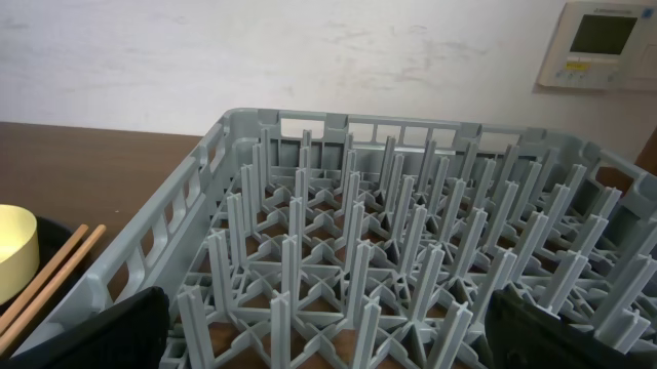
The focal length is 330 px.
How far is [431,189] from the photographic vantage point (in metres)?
0.421

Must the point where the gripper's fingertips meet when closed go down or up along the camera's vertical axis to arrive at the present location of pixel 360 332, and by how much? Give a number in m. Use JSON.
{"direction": "down", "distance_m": 0.057}

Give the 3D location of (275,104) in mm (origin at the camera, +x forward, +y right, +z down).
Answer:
(595, -89, -142)

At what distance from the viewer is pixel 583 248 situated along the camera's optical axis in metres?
0.306

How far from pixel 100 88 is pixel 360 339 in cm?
63.2

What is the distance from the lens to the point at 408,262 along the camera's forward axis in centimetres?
31.3

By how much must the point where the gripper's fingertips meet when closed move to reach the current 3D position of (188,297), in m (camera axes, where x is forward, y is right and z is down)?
(0.093, -0.078, 0.030)

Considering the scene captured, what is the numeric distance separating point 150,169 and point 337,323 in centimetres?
38.4

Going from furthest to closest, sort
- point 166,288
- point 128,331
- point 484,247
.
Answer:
point 484,247
point 166,288
point 128,331

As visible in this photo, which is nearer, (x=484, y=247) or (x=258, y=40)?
(x=484, y=247)

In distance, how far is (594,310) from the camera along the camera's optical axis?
30.4cm

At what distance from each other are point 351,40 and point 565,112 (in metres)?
0.398

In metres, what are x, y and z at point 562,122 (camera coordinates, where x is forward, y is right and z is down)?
(0.592, 0.425, -0.109)

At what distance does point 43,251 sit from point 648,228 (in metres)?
0.620

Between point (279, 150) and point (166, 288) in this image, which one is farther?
point (279, 150)

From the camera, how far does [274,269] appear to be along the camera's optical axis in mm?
314

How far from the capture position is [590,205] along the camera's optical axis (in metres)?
0.434

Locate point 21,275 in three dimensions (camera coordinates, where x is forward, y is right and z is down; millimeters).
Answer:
(272, -251, 76)

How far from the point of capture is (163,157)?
0.538 m

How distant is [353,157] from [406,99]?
0.198 meters

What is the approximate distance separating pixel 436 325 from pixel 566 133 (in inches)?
14.83

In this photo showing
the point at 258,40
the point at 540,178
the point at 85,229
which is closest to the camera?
the point at 85,229

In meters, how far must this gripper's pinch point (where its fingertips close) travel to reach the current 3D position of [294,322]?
0.189

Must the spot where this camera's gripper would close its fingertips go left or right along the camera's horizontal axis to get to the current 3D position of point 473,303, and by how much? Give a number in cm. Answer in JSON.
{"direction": "right", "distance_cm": 12.5}

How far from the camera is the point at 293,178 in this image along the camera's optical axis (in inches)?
18.41

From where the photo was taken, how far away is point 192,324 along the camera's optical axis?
19.6cm

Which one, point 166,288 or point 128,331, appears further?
point 166,288
